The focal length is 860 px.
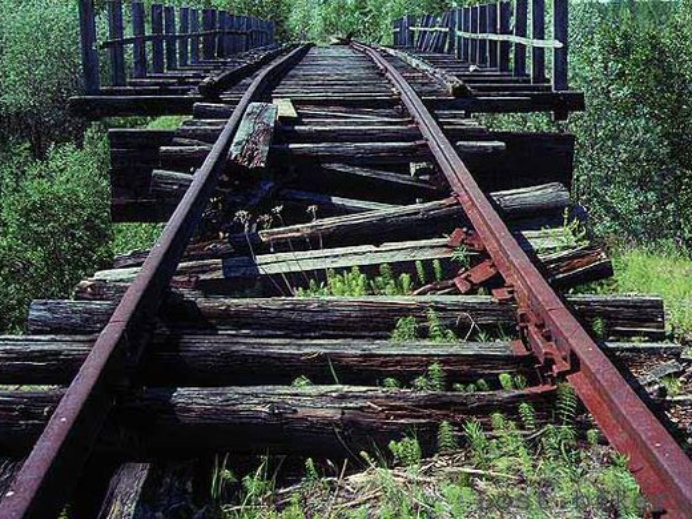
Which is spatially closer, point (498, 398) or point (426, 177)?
point (498, 398)

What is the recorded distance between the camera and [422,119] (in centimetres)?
613

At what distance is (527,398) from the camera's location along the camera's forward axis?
2493 millimetres

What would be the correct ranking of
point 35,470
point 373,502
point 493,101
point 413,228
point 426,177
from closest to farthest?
point 35,470, point 373,502, point 413,228, point 426,177, point 493,101

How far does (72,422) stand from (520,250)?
6.10 feet

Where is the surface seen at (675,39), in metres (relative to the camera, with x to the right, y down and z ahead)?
(11.46, -7.67, 30.19)

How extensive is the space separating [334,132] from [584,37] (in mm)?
28137

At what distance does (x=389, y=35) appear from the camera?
1828 inches

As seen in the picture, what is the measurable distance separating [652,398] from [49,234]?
2993 centimetres

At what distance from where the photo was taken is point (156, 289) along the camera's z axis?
10.1 ft

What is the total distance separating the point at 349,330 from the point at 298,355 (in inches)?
13.6

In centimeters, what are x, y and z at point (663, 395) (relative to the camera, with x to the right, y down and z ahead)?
(95, 41, 260)

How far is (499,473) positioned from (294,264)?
5.91ft

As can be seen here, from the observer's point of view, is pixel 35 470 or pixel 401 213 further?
pixel 401 213

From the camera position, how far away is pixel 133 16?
1249cm

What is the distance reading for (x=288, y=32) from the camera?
57.2 metres

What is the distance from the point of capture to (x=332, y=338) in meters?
2.99

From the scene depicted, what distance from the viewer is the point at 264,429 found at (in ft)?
8.02

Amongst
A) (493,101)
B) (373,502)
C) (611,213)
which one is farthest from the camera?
(611,213)

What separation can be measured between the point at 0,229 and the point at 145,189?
103 ft

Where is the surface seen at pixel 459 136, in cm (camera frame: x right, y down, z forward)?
(78, -85, 596)

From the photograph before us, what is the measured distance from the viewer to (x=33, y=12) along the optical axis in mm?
41301

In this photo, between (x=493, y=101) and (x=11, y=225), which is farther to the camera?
(x=11, y=225)
